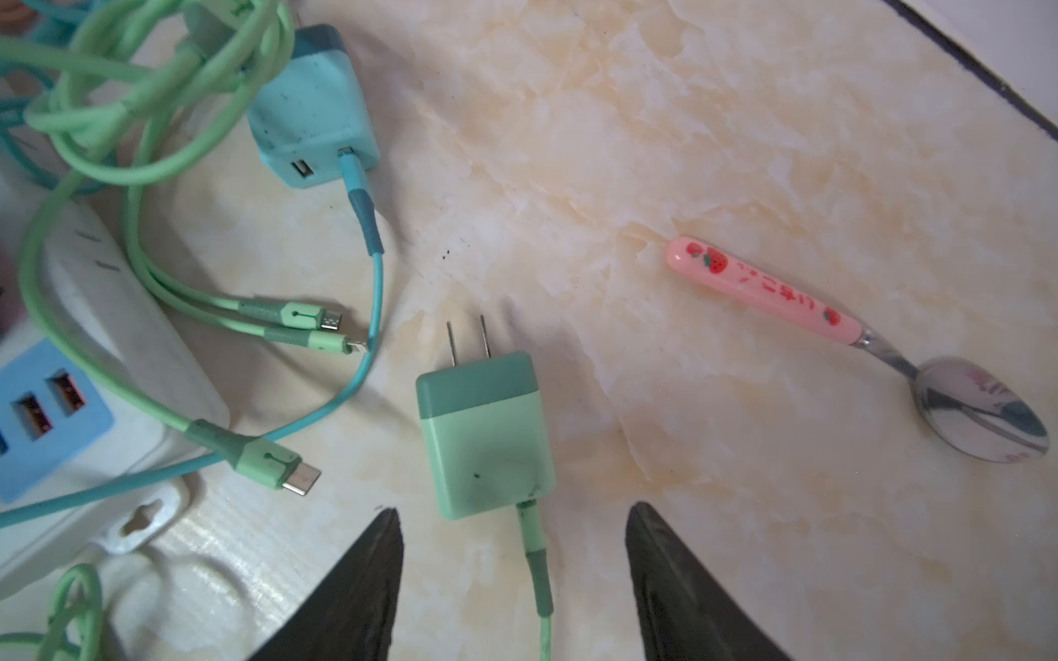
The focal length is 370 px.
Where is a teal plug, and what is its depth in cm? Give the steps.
Location: (479, 400)
Edges: (423, 428), (541, 403)
Size in pixels = √((541 − 423)² + (428 − 403)²) = 121 px
True size ≈ 4.1 cm
Distance = focal length × true size / size in pixels = 370 × 4.1 / 121 = 12.5 cm
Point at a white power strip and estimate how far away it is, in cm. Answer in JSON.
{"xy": [115, 320], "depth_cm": 11.8}
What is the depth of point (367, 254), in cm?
15.7
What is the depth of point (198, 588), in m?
0.13
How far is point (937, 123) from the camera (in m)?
0.20
